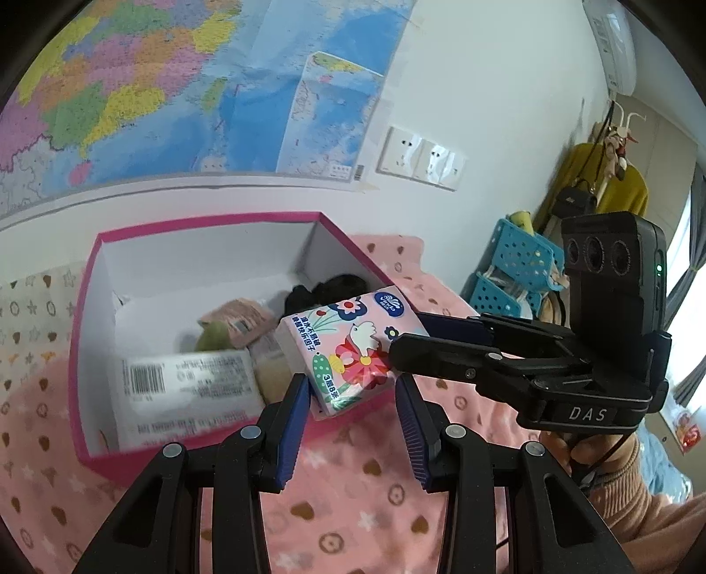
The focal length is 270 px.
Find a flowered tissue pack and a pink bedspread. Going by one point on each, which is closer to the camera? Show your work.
Flowered tissue pack: pixel (339, 343), depth ≈ 12.8 cm
Pink bedspread: pixel (354, 511), depth ≈ 19.0 cm
Comparison: 12.8 < 19.0
Closer: flowered tissue pack
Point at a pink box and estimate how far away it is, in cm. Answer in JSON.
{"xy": [153, 277], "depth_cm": 26.6}
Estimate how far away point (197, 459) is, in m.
0.065
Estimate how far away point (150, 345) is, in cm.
23.7
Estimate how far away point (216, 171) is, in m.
0.282
